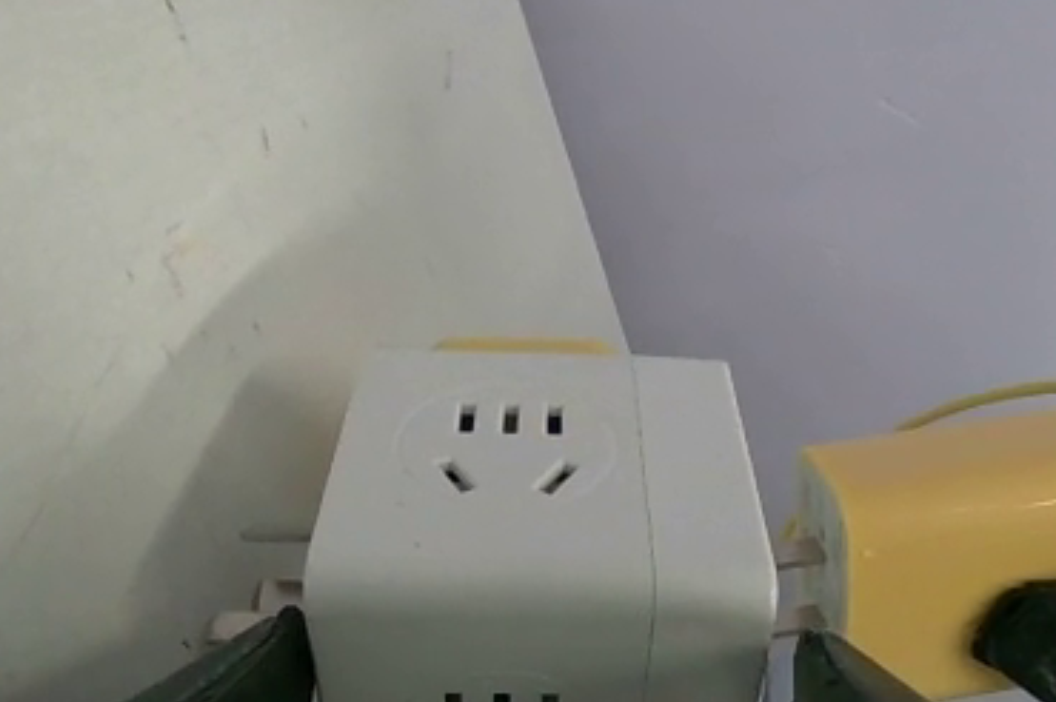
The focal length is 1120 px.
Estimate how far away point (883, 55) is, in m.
0.497
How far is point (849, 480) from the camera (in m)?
0.169
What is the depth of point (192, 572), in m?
0.170
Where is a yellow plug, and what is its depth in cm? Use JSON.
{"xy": [928, 520], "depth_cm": 16.3}
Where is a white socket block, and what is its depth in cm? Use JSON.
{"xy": [543, 563], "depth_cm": 13.6}
